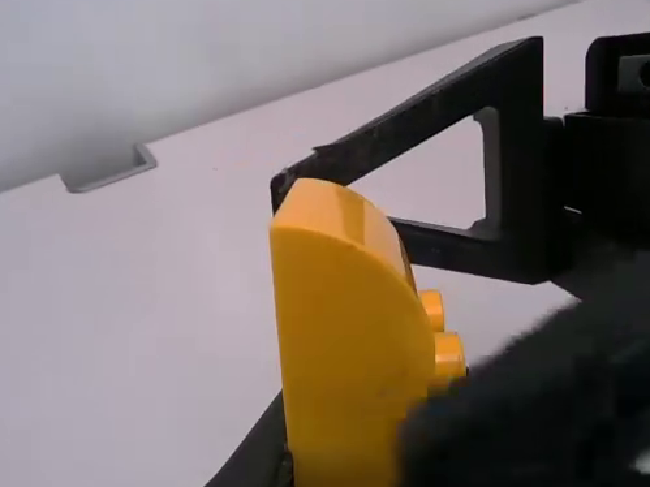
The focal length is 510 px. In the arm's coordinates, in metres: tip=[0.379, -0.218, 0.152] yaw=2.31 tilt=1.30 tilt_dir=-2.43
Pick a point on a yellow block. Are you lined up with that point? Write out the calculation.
Yellow block: at (345, 353)
Spot straight below the gripper: (378, 399)
Gap right in the picture ≈ -0.007 m
Gap up in the picture ≈ -0.012 m, after correcting for the viewing angle (in raw pixels, the point is above the landing spot)
Picture right, in the arm's axes = (cos(yaw), sin(yaw)) = (cos(2.31), sin(2.31)) = (-0.674, 0.739)
Picture up, in the arm's axes = (-sin(yaw), cos(yaw)) = (-0.739, -0.674)
Move = gap right · picture right + gap up · picture up = -0.007 · (-0.674, 0.739) + (-0.012) · (-0.739, -0.674) = (0.014, 0.003) m
New position = tip + move = (0.379, -0.218) + (0.014, 0.003) = (0.393, -0.215) m
Distance to move = √(0.014² + 0.003²) = 0.014 m
Lined up (within 0.02 m)? 0.014 < 0.02, so yes
